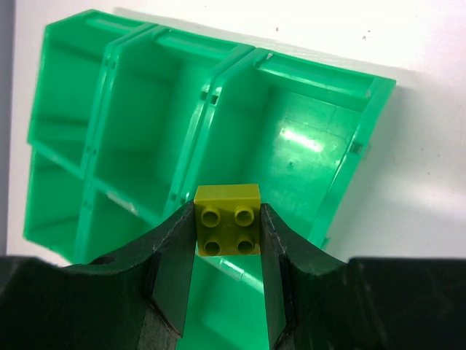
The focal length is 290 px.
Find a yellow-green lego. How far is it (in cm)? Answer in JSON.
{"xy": [227, 208], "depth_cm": 13.6}
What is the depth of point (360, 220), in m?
0.255
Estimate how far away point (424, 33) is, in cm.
22.0
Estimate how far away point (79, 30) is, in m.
0.341
